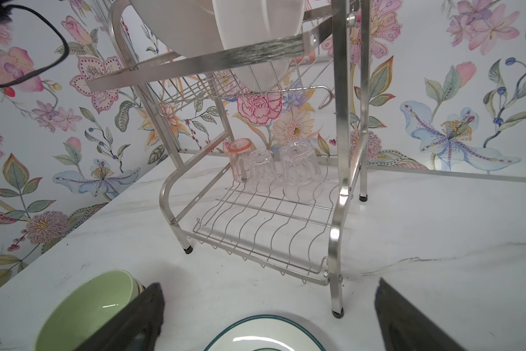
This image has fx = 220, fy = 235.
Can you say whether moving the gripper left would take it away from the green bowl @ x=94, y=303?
No.
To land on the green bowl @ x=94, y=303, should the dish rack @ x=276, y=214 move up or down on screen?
down
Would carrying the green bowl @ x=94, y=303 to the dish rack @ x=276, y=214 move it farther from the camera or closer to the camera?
farther
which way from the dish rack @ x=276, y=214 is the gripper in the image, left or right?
left
